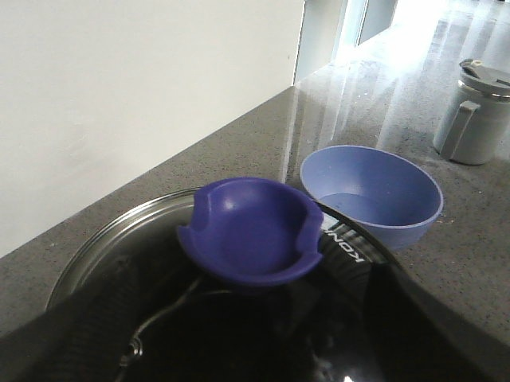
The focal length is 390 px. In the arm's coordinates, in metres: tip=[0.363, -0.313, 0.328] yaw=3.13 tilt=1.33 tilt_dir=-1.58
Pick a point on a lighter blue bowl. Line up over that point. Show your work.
Lighter blue bowl: at (370, 185)
Where the gripper would land: (245, 377)
Error right in the image ≈ 0.152 m
Error up in the image ≈ 0.313 m
Image right, in the arm's axes = (cos(yaw), sin(yaw)) = (cos(3.13), sin(3.13)) = (-1.000, 0.012)
Image up, in the arm's axes = (-sin(yaw), cos(yaw)) = (-0.012, -1.000)
Move = error right · image right + error up · image up = 0.152 · (-1.000, 0.012) + 0.313 · (-0.012, -1.000) = (-0.156, -0.311) m
Goal = tip + move = (0.363, -0.313) + (-0.156, -0.311) = (0.207, -0.624) m
Distance to move = √((-0.156)² + (-0.311)²) = 0.348 m
Lined up before moving (within 0.02 m)? 0.348 ≥ 0.02, so no
